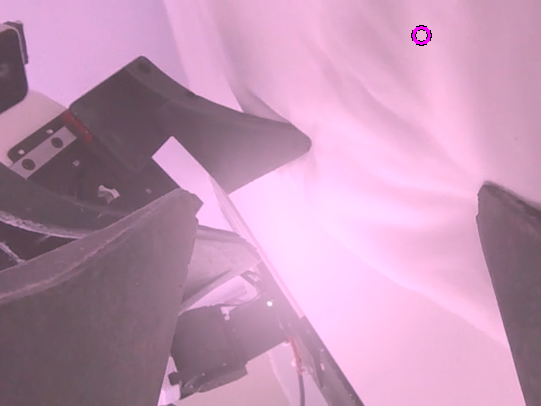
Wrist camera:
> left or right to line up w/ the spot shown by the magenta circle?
right
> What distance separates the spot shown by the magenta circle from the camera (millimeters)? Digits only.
139
